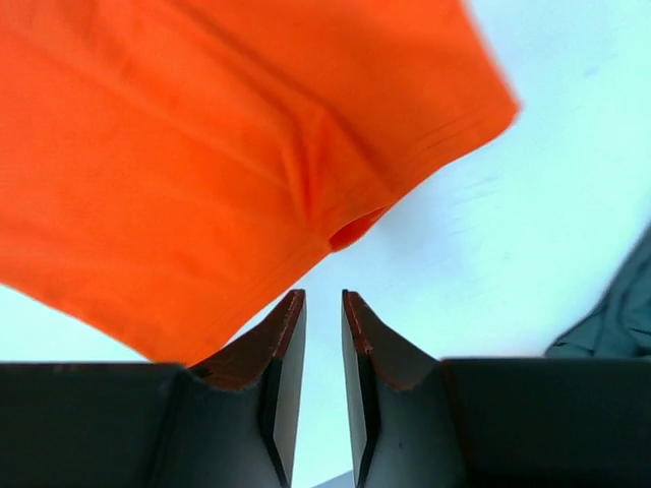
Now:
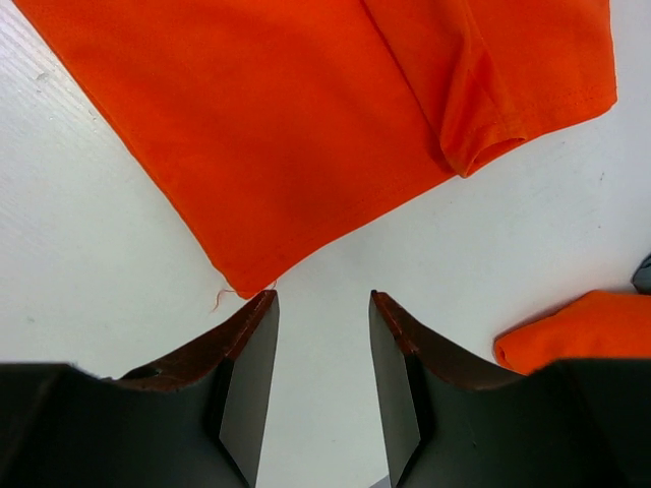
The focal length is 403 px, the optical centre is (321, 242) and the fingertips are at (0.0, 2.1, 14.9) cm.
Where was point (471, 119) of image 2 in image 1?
[317, 203]
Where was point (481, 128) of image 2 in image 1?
[326, 212]
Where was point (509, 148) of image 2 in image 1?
[372, 221]
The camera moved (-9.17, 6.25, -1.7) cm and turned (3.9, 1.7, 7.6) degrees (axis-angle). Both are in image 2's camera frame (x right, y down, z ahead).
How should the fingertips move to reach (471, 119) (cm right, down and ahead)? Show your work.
In image 1: (317, 203)
Lens distortion: small
With the camera's turn undone = (317, 203) rotated by (-3.9, -1.7, -7.6) degrees = (302, 232)
Shift in x = 302 − 471 = -169 px
Pixels from centre = 302 − 321 = -19 px
Depth = (focal length × move right − pixels from centre × move ahead) ÷ shift = (403 × (-9.17) − (-19) × (-1.7)) ÷ (-169) = (-3695.51 − 32.3) ÷ (-169) = -3727.81 ÷ (-169) = 22.1 cm
Right of the camera = (x − centre x) × depth ÷ focal length = (471 − 321) × 22.1 ÷ 403 = 8.2 cm
Down from the camera = (y − centre y) × depth ÷ focal length = (119 − 242) × 22.1 ÷ 403 = -6.7 cm
From the fingertips = (right, down, depth) − fingertips = (8.2, -6.7, 22.1) − (0.0, 2.1, 14.9) = (8.2, -8.8, 7.2) cm
Between the fingers? no
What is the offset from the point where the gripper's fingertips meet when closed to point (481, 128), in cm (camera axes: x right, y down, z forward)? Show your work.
In image 1: (326, 212)
Lens distortion: small
With the camera's turn undone = (326, 212) rotated by (-3.9, -1.7, -7.6) degrees = (312, 240)
Shift in x = 312 − 481 = -169 px
Pixels from centre = 312 − 321 = -9 px
Depth = (focal length × move right − pixels from centre × move ahead) ÷ shift = (403 × (-9.17) − (-9) × (-1.7)) ÷ (-169) = (-3695.51 − 15.3) ÷ (-169) = -3710.81 ÷ (-169) = 22.0 cm
Right of the camera = (x − centre x) × depth ÷ focal length = (481 − 321) × 22.0 ÷ 403 = 8.7 cm
Down from the camera = (y − centre y) × depth ÷ focal length = (128 − 242) × 22.0 ÷ 403 = -6.2 cm
From the fingertips = (right, down, depth) − fingertips = (8.7, -6.2, 22.0) − (0.0, 2.1, 14.9) = (8.7, -8.3, 7.1) cm
Between the fingers? no
